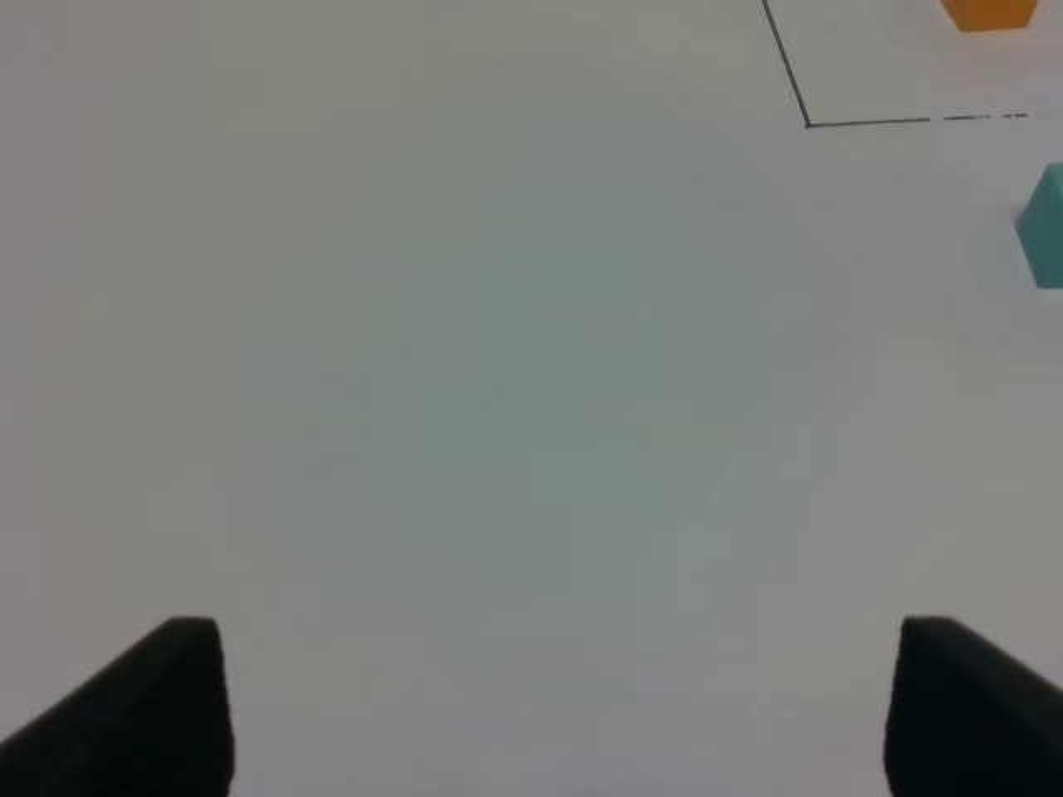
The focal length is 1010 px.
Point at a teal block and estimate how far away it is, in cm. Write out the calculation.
Pixel: (1047, 224)
Edges: (1038, 180), (1038, 288)
Size in the image = 288 - 180 = 108 px
Physical size ~ 5.2 cm
Distance = focal length * physical size / size in the image = 1010 * 5.2 / 108 = 48.6 cm
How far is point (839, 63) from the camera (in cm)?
57.4
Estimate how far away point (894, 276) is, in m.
0.46
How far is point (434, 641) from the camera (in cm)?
34.9
